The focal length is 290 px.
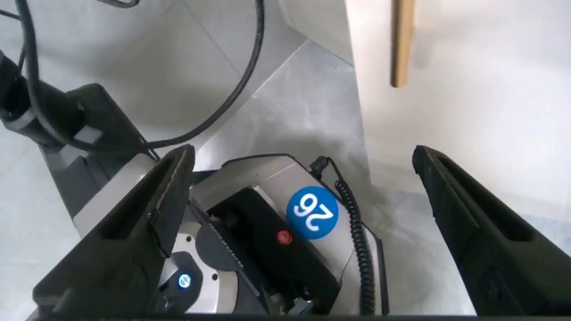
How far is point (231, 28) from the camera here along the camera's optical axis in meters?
0.731

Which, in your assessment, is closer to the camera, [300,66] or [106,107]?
[106,107]

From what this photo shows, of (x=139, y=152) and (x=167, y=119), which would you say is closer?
(x=139, y=152)

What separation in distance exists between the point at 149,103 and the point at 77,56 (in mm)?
184

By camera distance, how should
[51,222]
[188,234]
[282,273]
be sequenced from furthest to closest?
1. [51,222]
2. [282,273]
3. [188,234]

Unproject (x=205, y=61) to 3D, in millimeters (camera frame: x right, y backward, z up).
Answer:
(-202, -749, 251)

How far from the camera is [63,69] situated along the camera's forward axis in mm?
549

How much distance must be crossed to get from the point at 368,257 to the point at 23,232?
788 millimetres

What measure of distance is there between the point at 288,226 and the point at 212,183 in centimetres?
18.9

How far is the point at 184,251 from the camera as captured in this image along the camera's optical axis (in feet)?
1.136

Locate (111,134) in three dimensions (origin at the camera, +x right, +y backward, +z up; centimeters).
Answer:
(-25.1, -42.1, 3.7)

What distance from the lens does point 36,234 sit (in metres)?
0.711

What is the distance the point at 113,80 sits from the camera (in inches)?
24.50

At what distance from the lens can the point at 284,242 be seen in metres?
0.531

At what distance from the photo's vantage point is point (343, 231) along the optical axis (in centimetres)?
51.3

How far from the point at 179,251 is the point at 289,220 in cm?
24.1

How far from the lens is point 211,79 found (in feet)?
2.614

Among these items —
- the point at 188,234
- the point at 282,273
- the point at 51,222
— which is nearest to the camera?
the point at 188,234

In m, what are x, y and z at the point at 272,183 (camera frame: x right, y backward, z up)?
(-0.023, -0.587, -0.048)

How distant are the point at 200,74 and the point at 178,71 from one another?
0.062 metres

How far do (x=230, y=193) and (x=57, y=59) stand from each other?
405 millimetres

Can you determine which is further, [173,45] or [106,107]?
[173,45]

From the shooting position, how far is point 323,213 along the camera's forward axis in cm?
52.8
